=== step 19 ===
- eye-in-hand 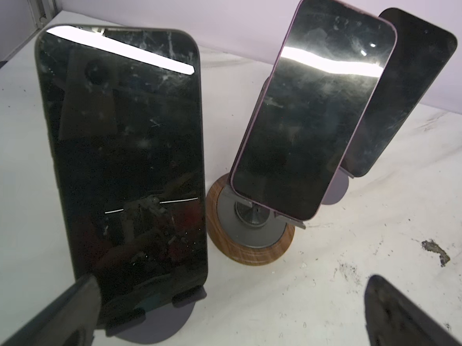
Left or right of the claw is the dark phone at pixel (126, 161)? Left
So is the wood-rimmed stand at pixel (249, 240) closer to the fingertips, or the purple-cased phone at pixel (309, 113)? The purple-cased phone
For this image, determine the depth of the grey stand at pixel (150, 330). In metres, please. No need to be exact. Around 0.19 metres
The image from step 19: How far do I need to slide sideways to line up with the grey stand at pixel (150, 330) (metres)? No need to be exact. Left: 0.06 metres
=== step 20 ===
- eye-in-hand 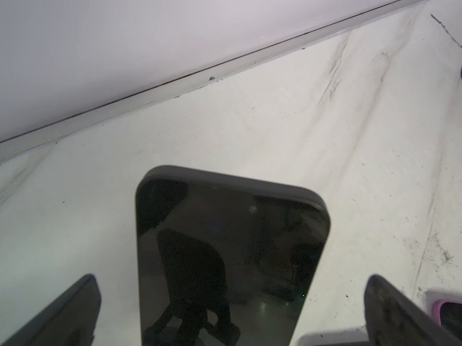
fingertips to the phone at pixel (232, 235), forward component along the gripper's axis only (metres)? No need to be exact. Around 0.01 metres
